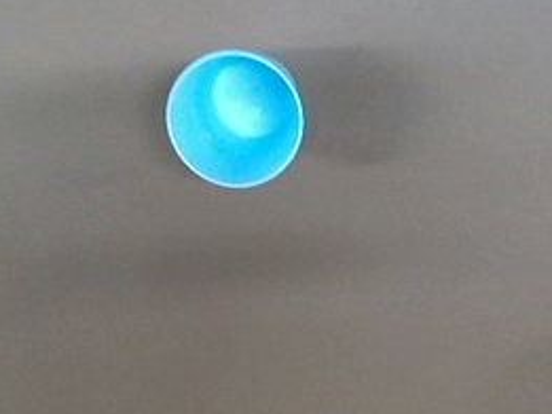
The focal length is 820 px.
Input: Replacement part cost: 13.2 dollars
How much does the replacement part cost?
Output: The replacement part costs 13.2 dollars.
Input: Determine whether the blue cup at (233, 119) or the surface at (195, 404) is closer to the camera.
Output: blue cup at (233, 119)
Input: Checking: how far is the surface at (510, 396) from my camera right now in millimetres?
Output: 583
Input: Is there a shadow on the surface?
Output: Yes, there is.
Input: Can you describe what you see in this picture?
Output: I see a round, bright blue object that looks like a cup viewed from above, resting on a plain grey-brown surface.
